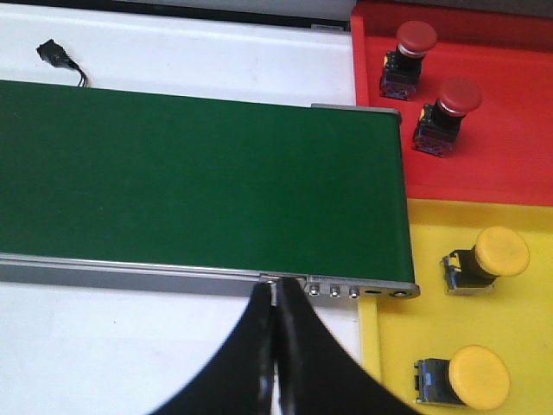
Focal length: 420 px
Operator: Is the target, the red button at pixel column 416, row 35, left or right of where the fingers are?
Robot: Right.
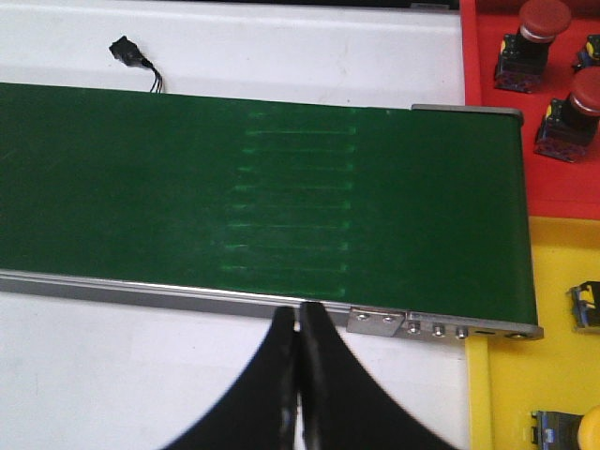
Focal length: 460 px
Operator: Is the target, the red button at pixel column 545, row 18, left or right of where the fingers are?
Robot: Right.
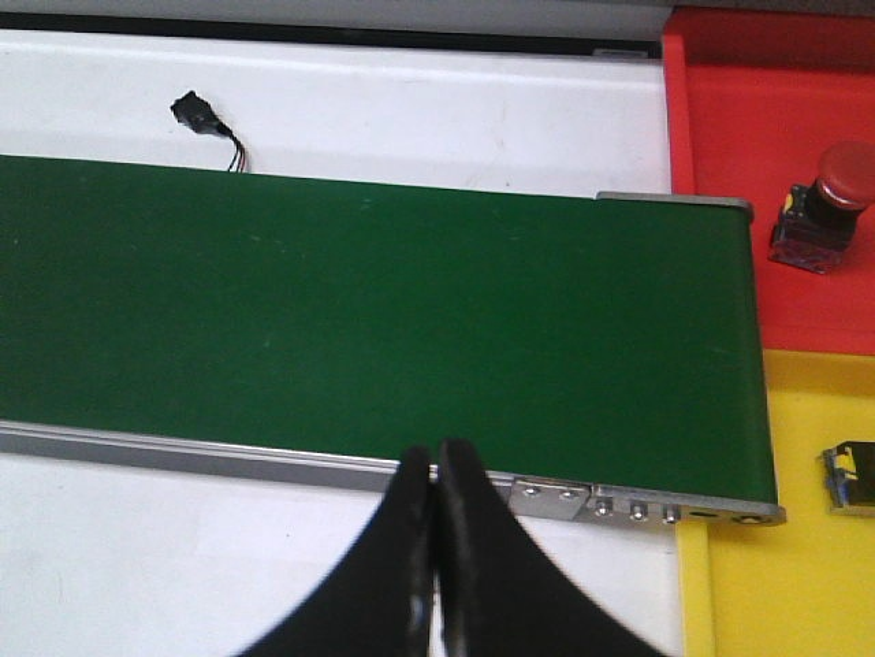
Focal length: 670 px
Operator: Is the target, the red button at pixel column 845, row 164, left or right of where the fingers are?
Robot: Right.
